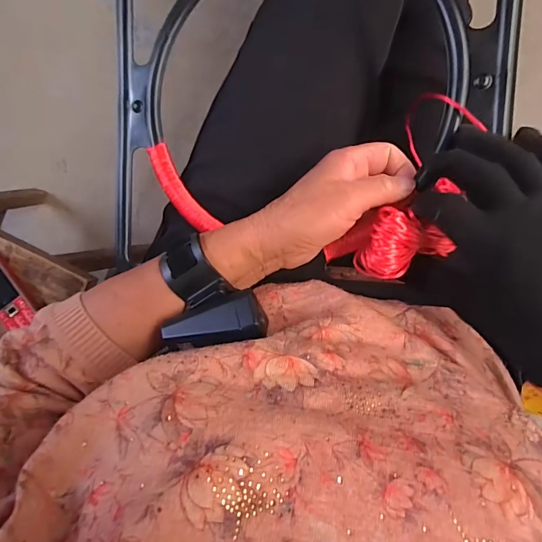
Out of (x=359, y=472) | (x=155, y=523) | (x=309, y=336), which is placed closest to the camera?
(x=155, y=523)

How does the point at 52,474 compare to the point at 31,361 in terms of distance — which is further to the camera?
the point at 31,361

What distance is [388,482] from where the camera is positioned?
0.185 m

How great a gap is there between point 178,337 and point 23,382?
4.48 inches

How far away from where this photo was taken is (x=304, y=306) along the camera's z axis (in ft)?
0.953

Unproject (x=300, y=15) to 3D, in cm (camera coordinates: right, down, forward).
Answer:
(2.5, -22.1, 33.4)

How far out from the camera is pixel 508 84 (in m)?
0.272

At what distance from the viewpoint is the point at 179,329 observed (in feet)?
0.878

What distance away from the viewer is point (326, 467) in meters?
0.189

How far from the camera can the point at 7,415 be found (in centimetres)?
24.6

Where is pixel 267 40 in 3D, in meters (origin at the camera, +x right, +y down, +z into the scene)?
(-0.003, -0.205, 0.343)

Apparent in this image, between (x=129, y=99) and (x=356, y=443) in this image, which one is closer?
(x=356, y=443)

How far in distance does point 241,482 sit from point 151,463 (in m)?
0.046

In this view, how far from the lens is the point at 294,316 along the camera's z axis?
0.289 meters

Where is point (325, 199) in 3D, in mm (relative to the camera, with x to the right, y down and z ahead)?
(37, -49, 263)

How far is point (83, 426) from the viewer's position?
0.211 m

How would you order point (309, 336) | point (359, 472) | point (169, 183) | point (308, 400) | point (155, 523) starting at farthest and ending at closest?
point (169, 183)
point (309, 336)
point (308, 400)
point (359, 472)
point (155, 523)

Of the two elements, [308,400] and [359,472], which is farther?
[308,400]

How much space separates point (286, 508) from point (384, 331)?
0.132m

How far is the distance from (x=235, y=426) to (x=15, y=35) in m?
1.104

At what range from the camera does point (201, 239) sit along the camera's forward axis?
283 millimetres

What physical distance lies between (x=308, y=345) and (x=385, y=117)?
0.270 meters

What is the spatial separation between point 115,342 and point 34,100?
0.952m
